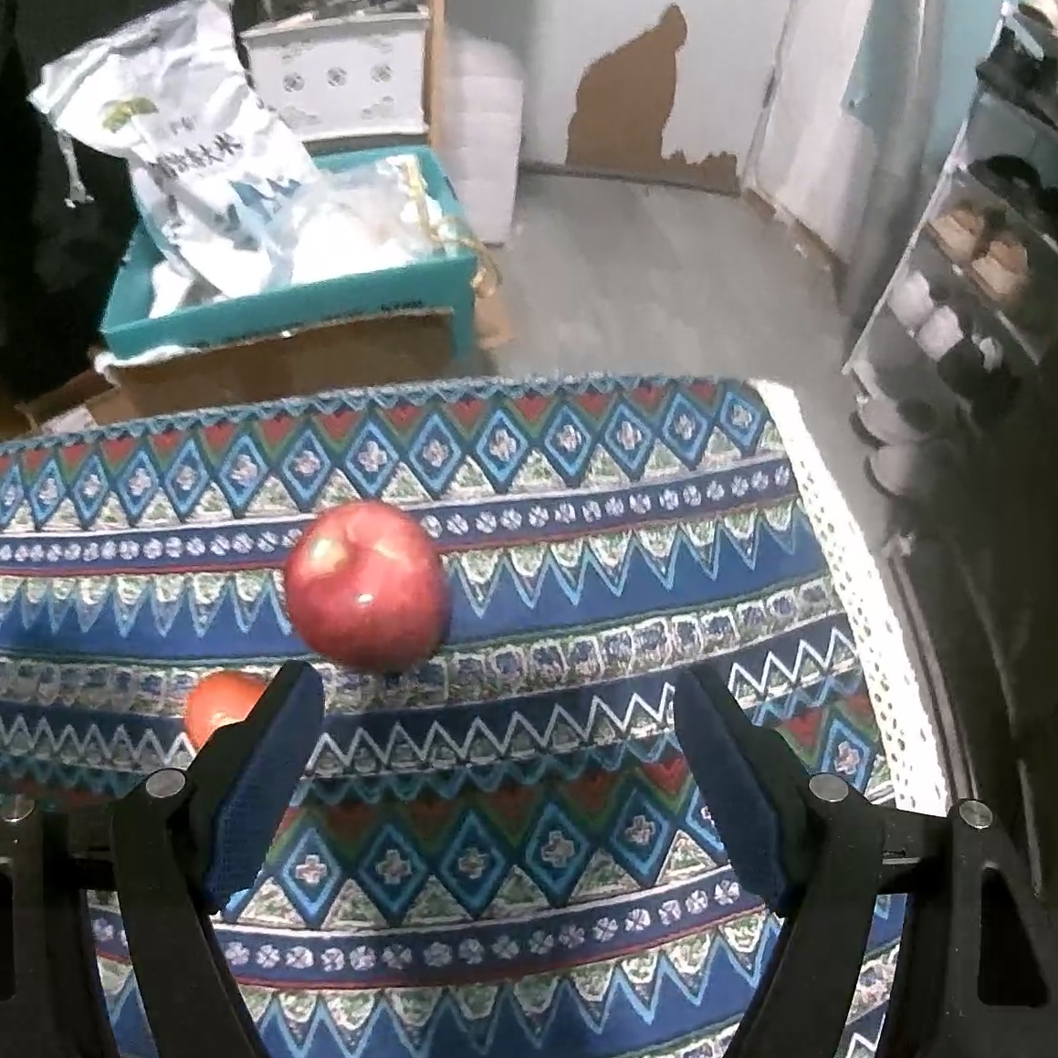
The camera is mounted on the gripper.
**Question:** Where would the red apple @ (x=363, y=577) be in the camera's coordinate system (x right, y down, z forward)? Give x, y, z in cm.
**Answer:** (-5.2, 1.9, 21.1)

